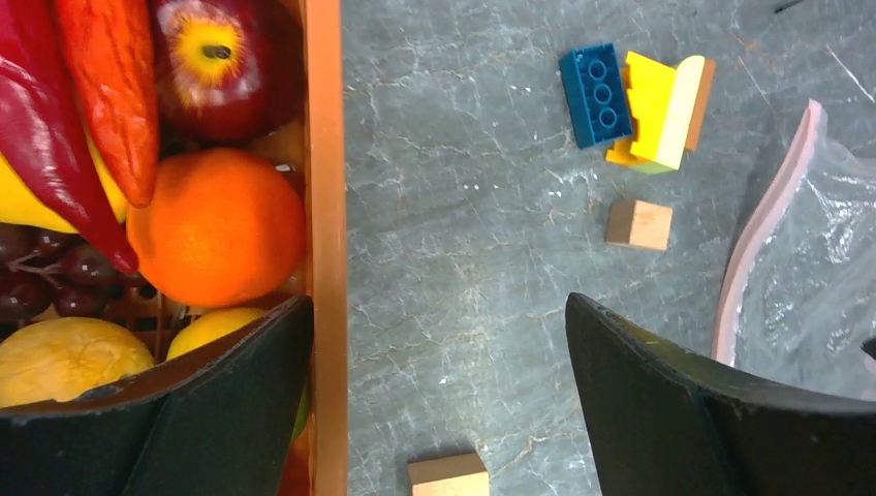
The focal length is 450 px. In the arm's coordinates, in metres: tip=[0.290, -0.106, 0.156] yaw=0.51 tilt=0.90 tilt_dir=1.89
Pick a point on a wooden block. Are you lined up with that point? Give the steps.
Wooden block: pixel (455, 475)
Where the gripper would land if lowered straight down: (390, 277)
Offset right in the picture ≈ 0.038 m
Offset up in the picture ≈ -0.125 m
Picture right, in the arm's axes = (cos(yaw), sin(yaw)) = (cos(0.51), sin(0.51)) = (0.873, 0.488)
Picture up, in the arm's axes = (-sin(yaw), cos(yaw)) = (-0.488, 0.873)
Move = offset right · picture right + offset up · picture up = 0.038 · (0.873, 0.488) + (-0.125) · (-0.488, 0.873) = (0.094, -0.091) m
Target = tip + move = (0.290, -0.106) + (0.094, -0.091) = (0.384, -0.197) m
Length of the move = √(0.094² + (-0.091)²) = 0.131 m
Lined up (within 0.02 m)? 0.131 ≥ 0.02, so no
